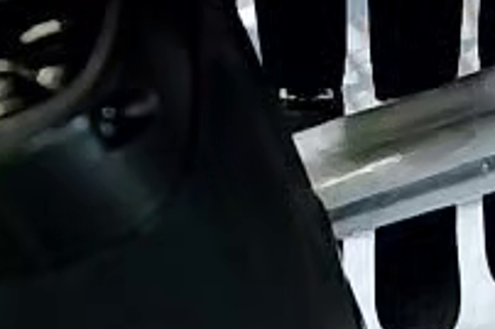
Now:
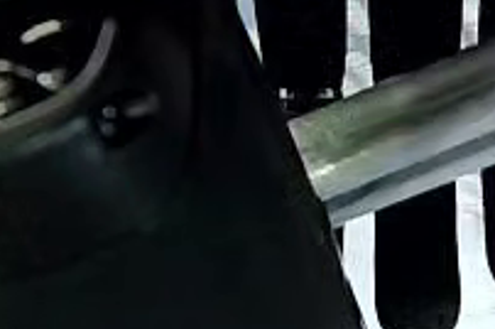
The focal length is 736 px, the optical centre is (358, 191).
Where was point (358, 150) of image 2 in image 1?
moved
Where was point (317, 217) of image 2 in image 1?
on the gripper
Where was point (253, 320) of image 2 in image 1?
on the gripper
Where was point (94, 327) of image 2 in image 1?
on the gripper
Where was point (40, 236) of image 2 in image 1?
on the gripper
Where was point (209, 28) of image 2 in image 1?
on the gripper
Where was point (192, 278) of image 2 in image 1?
on the gripper
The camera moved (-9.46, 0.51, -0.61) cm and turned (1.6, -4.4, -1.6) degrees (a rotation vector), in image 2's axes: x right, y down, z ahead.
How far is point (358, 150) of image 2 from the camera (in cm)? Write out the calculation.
Same point in image 1: it moved, so can't triangulate
Estimated depth ≈ 9.1 cm
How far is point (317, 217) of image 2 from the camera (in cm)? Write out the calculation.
Same point in image 1: it moves with the camera, so can't triangulate
Estimated depth ≈ 7.3 cm
